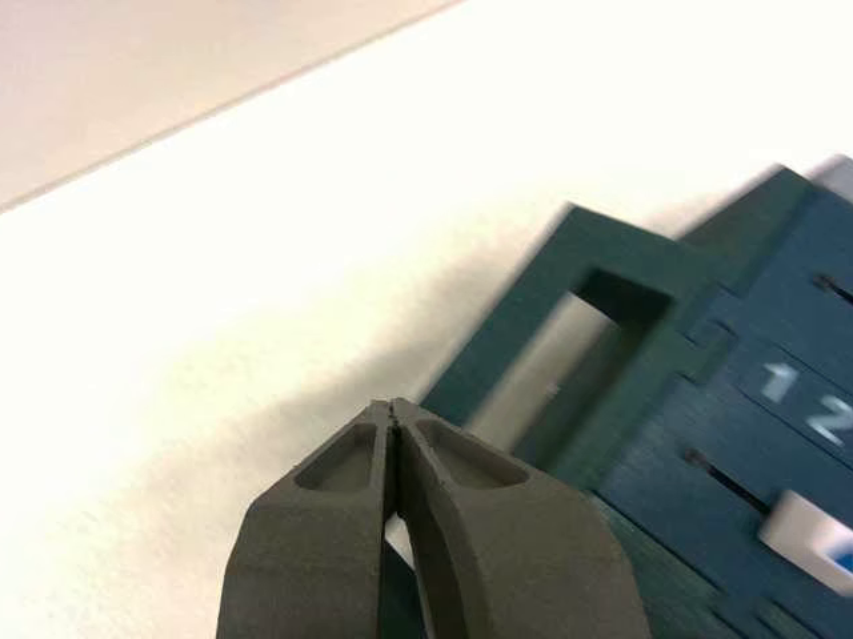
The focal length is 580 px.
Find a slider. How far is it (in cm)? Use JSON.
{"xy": [828, 543], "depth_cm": 13.3}
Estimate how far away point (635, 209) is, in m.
0.25
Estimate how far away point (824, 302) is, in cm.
15.2
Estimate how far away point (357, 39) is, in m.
0.28
